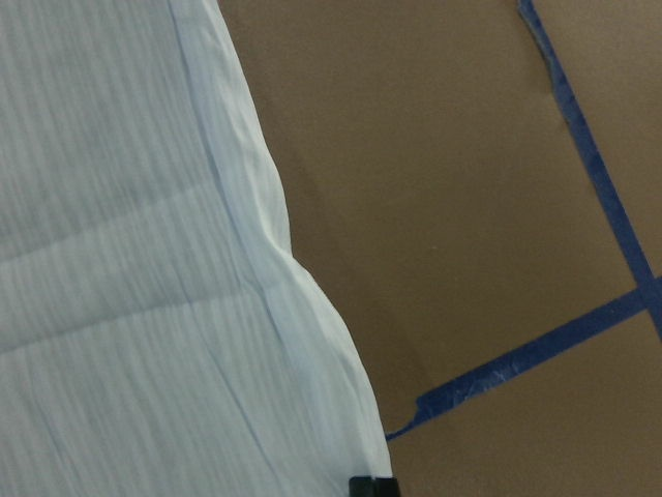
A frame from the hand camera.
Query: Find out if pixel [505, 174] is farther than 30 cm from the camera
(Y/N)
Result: N
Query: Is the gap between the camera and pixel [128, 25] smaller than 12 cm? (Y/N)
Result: N
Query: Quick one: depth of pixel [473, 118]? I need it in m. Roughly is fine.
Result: 0.21 m
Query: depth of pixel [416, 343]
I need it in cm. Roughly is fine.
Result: 19 cm
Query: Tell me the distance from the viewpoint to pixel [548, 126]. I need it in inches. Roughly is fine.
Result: 9 in
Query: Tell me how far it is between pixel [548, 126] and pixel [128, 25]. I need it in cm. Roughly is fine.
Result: 18 cm
